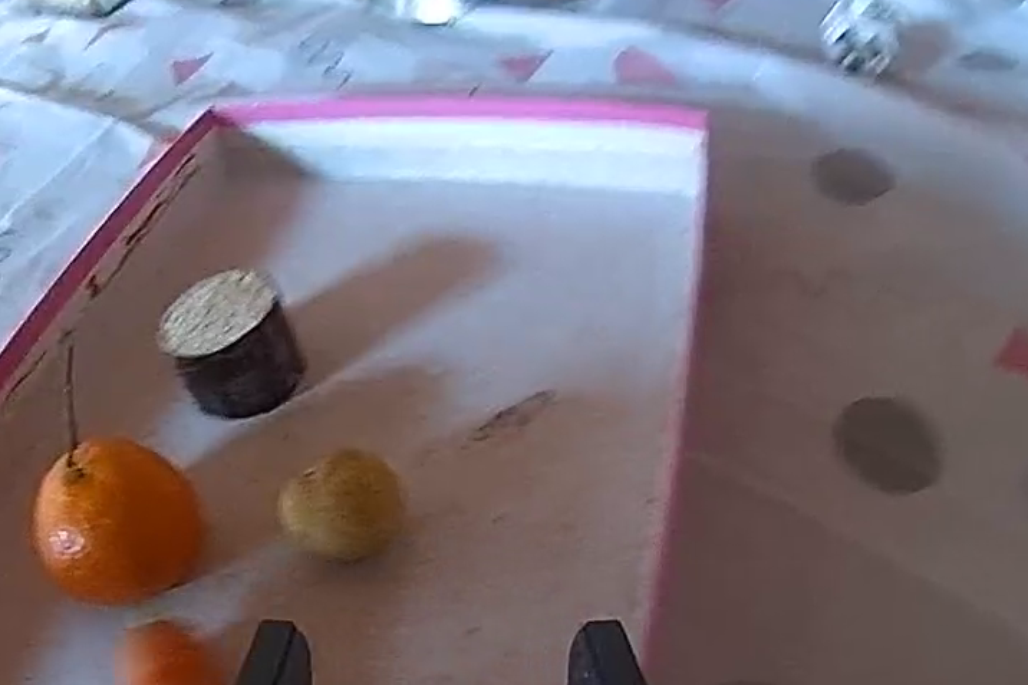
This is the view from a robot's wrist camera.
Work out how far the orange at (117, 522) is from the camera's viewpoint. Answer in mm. 188 millimeters
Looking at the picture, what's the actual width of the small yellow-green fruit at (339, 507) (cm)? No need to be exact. 3 centimeters
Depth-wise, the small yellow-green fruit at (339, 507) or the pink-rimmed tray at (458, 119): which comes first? The small yellow-green fruit
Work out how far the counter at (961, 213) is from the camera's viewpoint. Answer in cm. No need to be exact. 26 centimeters
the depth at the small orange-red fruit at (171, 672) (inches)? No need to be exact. 7 inches
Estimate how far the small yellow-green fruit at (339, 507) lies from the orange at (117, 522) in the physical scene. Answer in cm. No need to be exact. 5 centimeters
